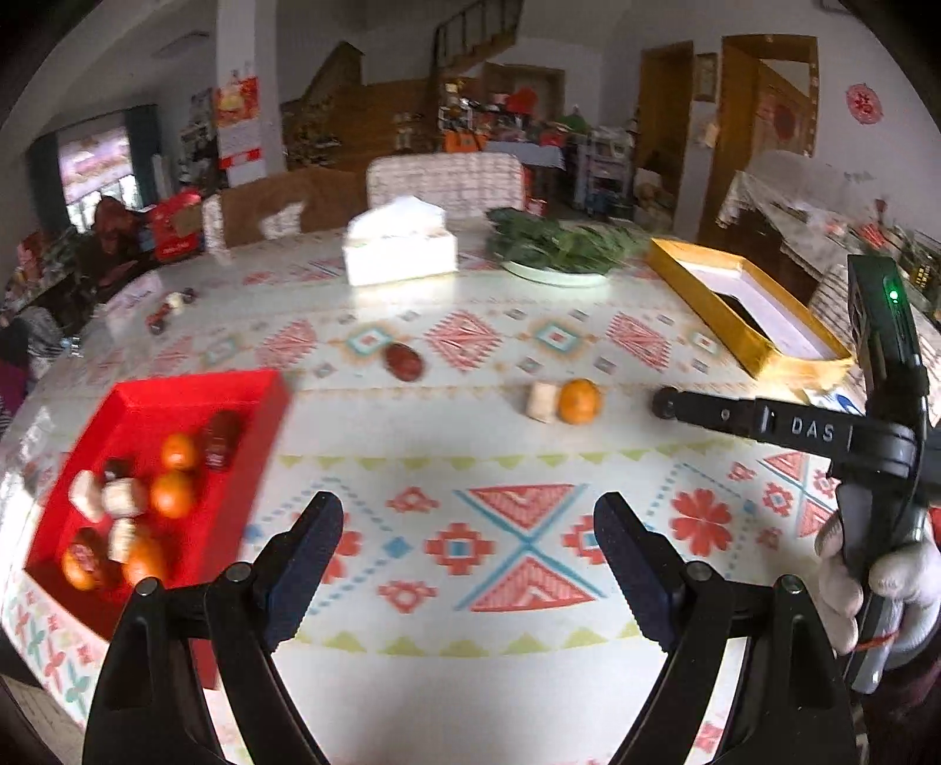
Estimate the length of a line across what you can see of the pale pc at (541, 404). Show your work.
Physical size ≈ 2.7 cm
Edges: (539, 421), (544, 382)
Apparent size = √((544 - 539)² + (421 - 382)²) = 39 px
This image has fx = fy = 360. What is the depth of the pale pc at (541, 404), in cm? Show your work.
Distance = focal length · physical size / apparent size = 360 · 2.7 / 39 = 24.9 cm
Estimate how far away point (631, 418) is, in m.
0.26
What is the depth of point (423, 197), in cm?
82.6
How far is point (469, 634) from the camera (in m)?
0.15
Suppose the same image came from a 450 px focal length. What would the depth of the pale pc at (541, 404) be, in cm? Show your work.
Distance = focal length · physical size / apparent size = 450 · 2.7 / 39 = 31.2 cm
